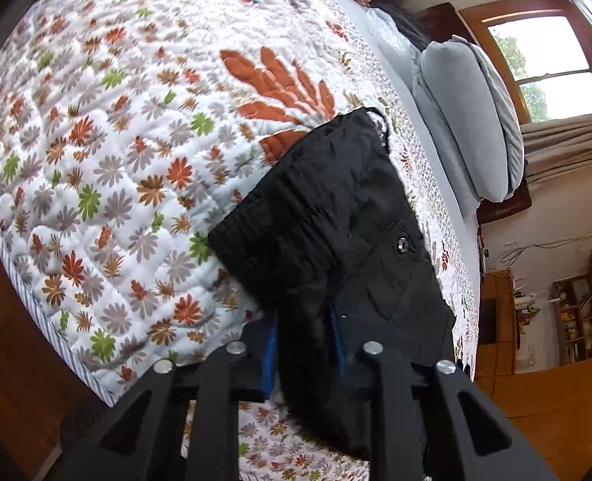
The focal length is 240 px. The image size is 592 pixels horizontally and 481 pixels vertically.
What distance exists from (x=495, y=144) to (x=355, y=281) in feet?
3.651

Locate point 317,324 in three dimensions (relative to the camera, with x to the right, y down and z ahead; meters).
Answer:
(0.011, 0.042, 0.118)

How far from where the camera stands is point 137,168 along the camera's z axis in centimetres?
9.1

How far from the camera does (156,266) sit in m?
0.098

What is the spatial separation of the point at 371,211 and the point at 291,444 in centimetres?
18.5

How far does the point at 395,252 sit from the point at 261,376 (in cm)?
14.5

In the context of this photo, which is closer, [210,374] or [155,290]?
[210,374]

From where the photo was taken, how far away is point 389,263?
0.170 metres

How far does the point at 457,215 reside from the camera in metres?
0.892

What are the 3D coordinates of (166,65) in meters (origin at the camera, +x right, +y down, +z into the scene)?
(-0.078, -0.104, 0.100)

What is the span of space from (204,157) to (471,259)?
50.90 inches

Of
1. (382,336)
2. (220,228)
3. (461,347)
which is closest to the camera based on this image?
(220,228)

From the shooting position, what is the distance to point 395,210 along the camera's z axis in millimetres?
178

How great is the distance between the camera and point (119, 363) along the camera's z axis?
0.257ft

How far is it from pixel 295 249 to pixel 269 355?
0.054 m

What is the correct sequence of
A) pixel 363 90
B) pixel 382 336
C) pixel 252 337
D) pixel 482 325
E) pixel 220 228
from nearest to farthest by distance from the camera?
1. pixel 252 337
2. pixel 220 228
3. pixel 382 336
4. pixel 363 90
5. pixel 482 325

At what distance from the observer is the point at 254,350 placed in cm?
7.8

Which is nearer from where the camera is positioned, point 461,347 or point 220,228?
point 220,228

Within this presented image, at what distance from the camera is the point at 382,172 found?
0.557 ft

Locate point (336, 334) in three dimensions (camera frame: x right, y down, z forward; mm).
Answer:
(15, 35, 85)

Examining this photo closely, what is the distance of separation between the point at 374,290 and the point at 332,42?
1.402 feet

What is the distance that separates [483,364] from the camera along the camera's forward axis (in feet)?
4.969

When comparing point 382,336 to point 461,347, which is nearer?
point 382,336
